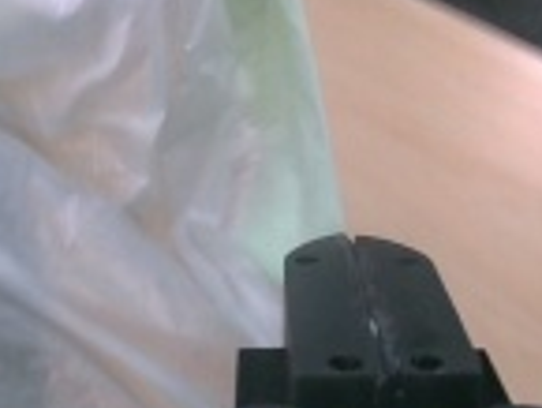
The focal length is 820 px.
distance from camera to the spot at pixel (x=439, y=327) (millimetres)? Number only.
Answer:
88
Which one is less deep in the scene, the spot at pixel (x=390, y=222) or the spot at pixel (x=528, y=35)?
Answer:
spot at pixel (x=390, y=222)
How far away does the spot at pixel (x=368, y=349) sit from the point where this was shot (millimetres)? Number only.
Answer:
84
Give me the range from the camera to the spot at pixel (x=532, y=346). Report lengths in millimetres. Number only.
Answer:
371
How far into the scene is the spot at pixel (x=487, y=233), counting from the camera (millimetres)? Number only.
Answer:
424
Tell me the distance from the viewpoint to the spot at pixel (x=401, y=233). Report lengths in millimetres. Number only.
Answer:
433
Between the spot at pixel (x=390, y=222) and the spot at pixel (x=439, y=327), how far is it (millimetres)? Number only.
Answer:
356
